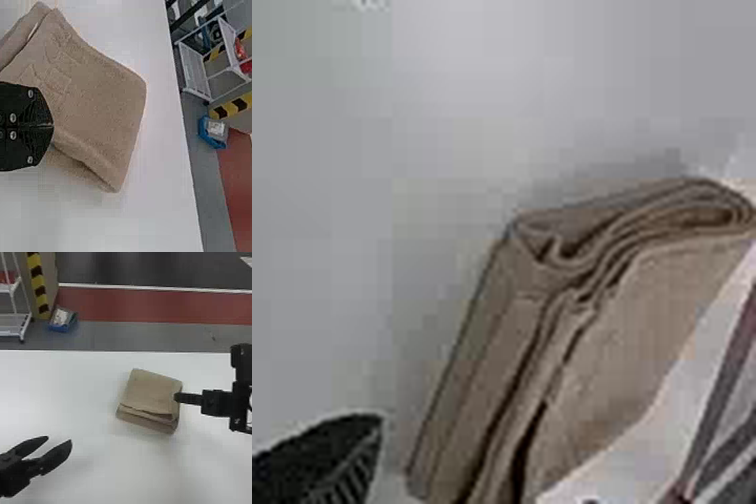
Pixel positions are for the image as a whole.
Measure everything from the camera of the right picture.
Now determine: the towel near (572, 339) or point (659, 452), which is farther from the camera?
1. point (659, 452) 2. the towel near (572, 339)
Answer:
1
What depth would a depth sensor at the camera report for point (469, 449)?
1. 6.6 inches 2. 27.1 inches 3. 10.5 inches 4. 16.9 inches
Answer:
4
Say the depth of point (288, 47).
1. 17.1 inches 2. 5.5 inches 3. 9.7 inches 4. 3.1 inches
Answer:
3
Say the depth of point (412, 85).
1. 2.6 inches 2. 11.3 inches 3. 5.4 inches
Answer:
2
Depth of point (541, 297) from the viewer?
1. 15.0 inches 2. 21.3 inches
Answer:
1
